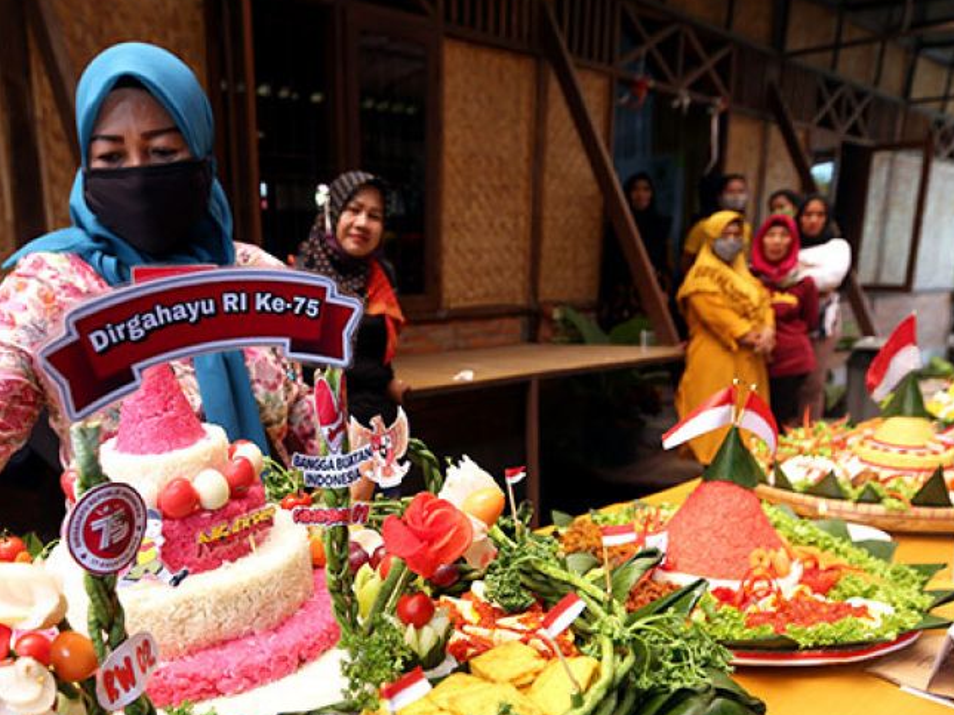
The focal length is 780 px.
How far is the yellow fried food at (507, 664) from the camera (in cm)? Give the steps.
Edge pixels: (476, 656), (543, 669)
Physical size: about 7.3 cm
Size in pixels = sqrt((543 - 476)^2 + (669 - 656)^2) = 68 px
Depth = focal length * physical size / size in pixels = 780 * 7.3 / 68 = 83.7 cm
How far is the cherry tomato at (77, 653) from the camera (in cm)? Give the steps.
Edge pixels: (73, 631), (73, 682)
Physical size: about 4.3 cm
Size in pixels = 682 - 631 = 51 px
Depth = focal length * physical size / size in pixels = 780 * 4.3 / 51 = 65.8 cm
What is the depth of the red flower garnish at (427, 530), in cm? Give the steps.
Edge pixels: (393, 557), (457, 507)
Physical size: about 8.7 cm
Size in pixels = sqrt((457 - 393)^2 + (557 - 507)^2) = 81 px
Depth = focal length * physical size / size in pixels = 780 * 8.7 / 81 = 83.8 cm
